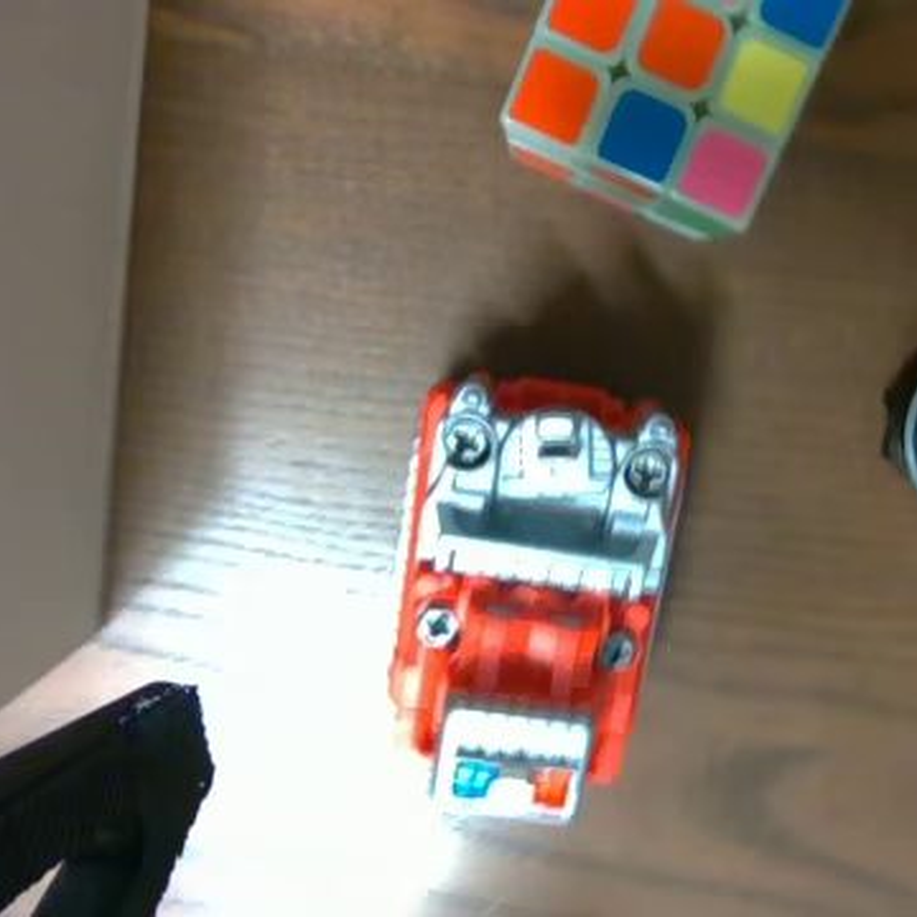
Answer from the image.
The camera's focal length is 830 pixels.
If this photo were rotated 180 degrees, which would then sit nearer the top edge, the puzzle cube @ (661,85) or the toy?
the toy
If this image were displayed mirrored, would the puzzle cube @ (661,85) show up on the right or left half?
left
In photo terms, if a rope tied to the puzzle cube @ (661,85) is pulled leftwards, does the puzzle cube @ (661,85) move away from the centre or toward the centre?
toward the centre
